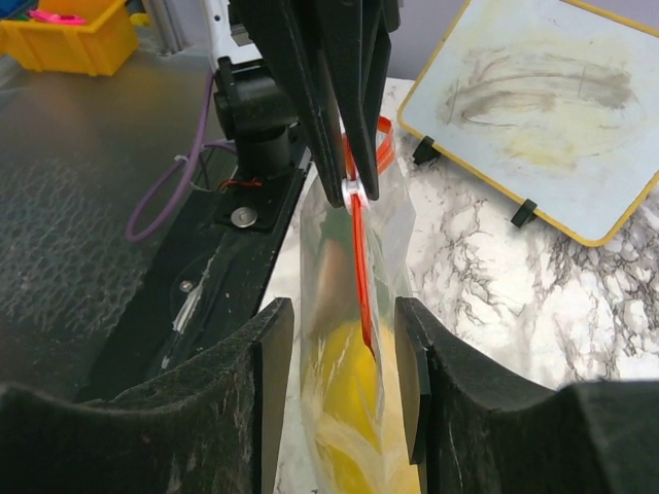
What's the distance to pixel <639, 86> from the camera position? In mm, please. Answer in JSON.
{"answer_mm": 417}
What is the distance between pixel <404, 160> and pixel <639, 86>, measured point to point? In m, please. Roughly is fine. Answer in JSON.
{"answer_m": 0.26}
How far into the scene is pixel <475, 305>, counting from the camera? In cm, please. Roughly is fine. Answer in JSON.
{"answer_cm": 43}
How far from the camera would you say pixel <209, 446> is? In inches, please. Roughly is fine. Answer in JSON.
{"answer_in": 3}
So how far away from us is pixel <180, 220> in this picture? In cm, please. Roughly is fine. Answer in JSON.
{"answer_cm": 52}
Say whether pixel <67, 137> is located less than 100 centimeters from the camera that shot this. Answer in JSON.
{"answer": true}
